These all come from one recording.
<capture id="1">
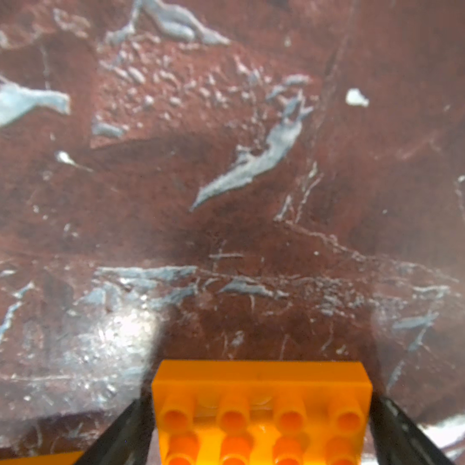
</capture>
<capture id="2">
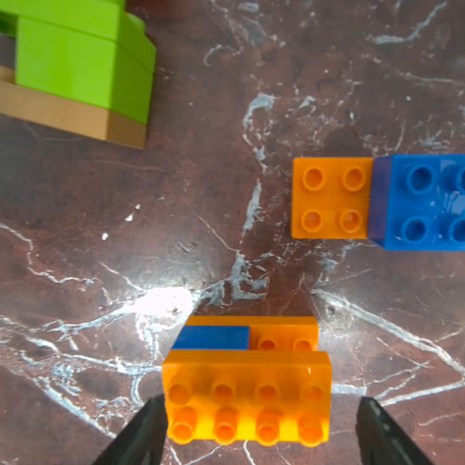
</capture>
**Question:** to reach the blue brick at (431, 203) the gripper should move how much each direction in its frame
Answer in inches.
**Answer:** 2.4 in to the right, 2.2 in up, 1.4 in forward

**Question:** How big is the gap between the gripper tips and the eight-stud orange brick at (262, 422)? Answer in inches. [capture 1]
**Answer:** 0.5 in

